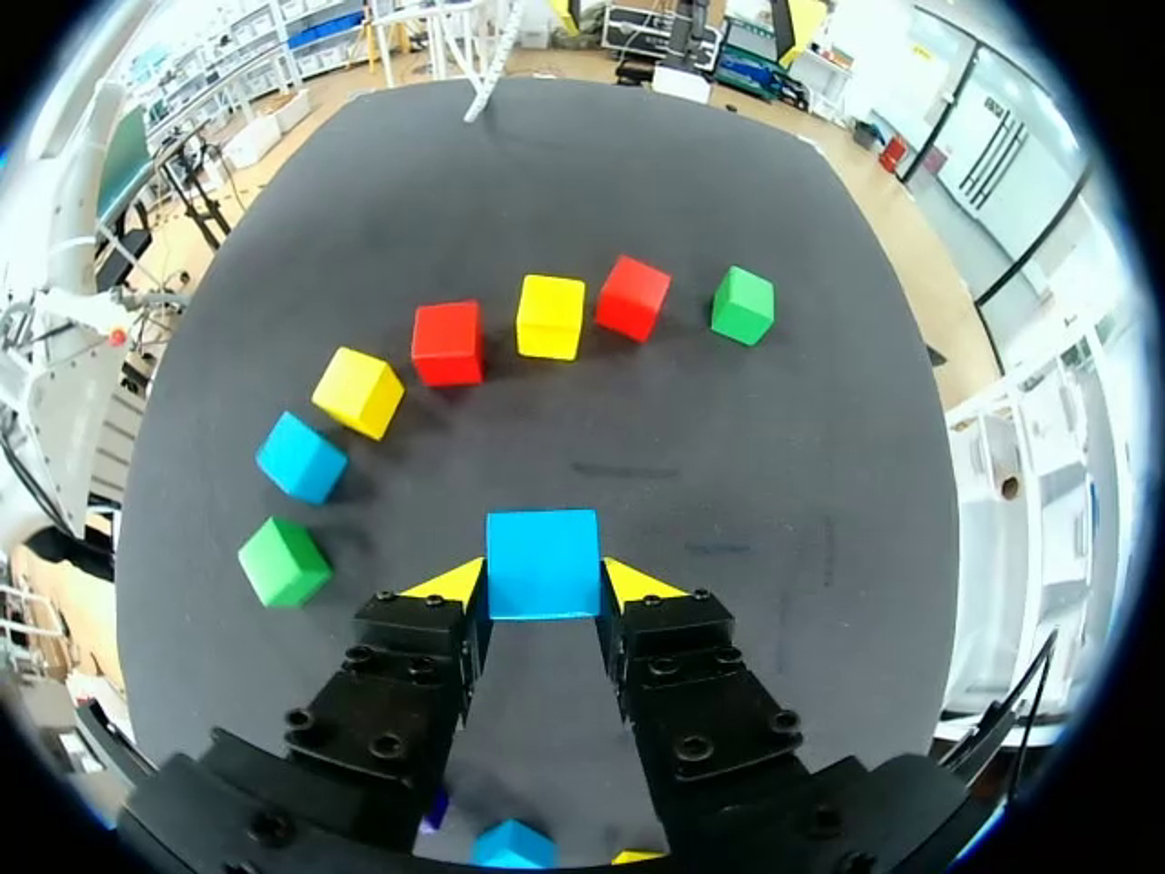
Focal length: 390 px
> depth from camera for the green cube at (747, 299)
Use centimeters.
That's 18.9 centimeters.
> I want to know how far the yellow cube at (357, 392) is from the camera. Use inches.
That's 6.2 inches.
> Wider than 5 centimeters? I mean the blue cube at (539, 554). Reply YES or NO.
NO.
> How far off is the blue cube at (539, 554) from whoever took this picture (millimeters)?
Depth: 98 millimeters.
